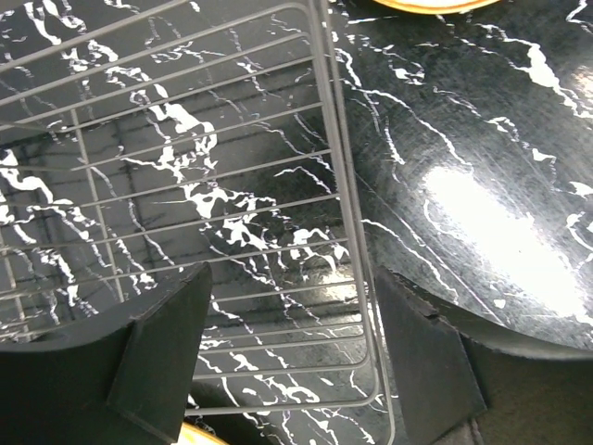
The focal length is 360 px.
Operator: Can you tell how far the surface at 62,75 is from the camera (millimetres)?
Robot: 302 millimetres.
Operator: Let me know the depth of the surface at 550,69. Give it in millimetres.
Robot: About 224 millimetres from the camera.
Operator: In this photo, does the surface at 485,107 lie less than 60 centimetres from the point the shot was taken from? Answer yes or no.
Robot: Yes.
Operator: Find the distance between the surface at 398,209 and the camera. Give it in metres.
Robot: About 0.258 metres.
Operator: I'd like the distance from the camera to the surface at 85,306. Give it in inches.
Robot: 13.2 inches.
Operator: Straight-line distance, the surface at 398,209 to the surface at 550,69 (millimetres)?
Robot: Approximately 127 millimetres.
